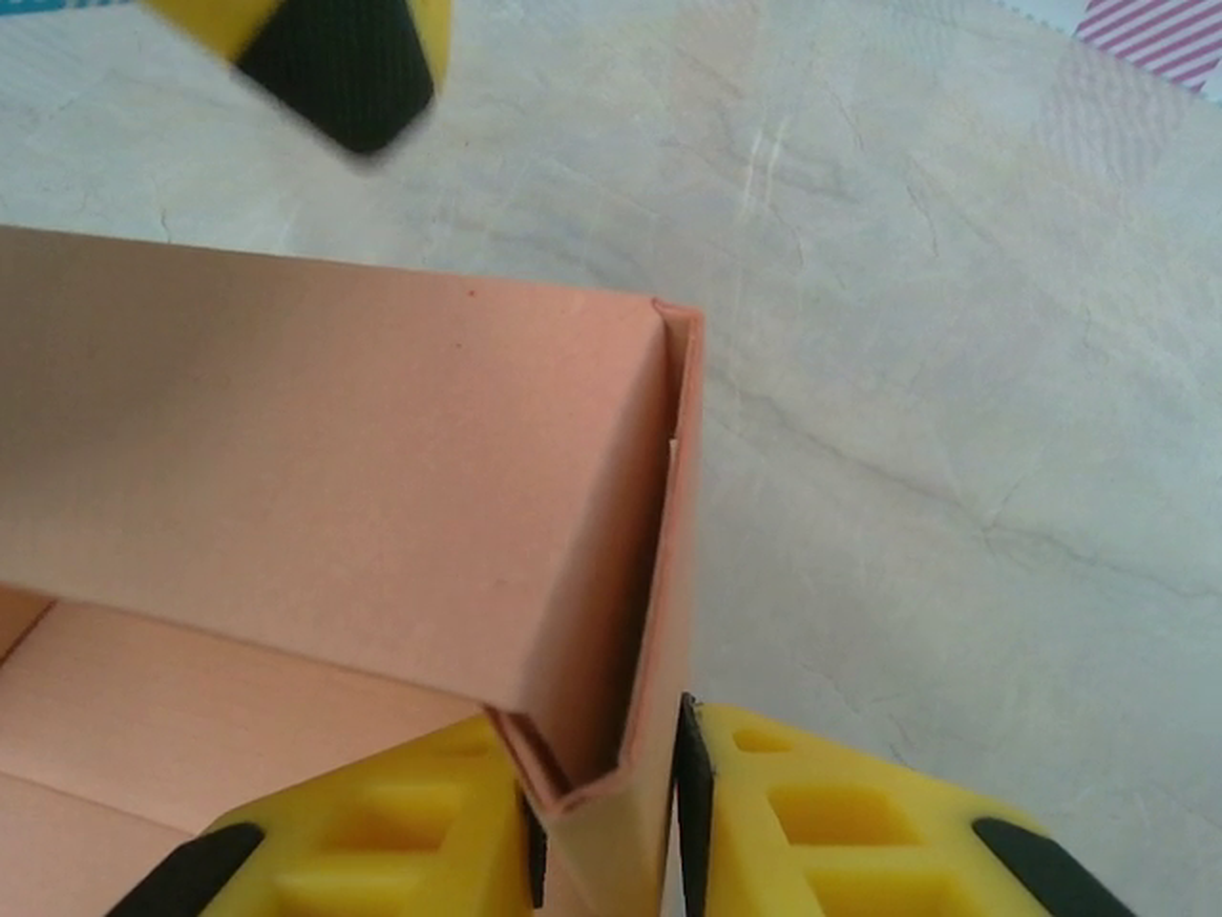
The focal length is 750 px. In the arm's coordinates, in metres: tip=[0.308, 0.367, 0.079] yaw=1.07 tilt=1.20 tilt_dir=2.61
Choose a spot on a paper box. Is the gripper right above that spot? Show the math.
Paper box: pixel (329, 511)
Going straight down, the gripper lands at: (614, 744)
Gap right in the image ≈ -0.025 m
Gap up in the image ≈ -0.002 m
Image right, in the arm's axes = (cos(yaw), sin(yaw)) = (cos(1.07), sin(1.07)) = (0.480, 0.877)
Image up, in the arm's axes = (-sin(yaw), cos(yaw)) = (-0.877, 0.480)
Move = gap right × image right + gap up × image up = -0.025 × (0.480, 0.877) + (-0.002) × (-0.877, 0.480) = (-0.010, -0.023) m
New position = tip + move = (0.308, 0.367) + (-0.010, -0.023) = (0.298, 0.344) m
Distance to move = √((-0.010)² + (-0.023)²) = 0.025 m
Lined up (within 0.02 m)? 0.025 ≥ 0.02, so no
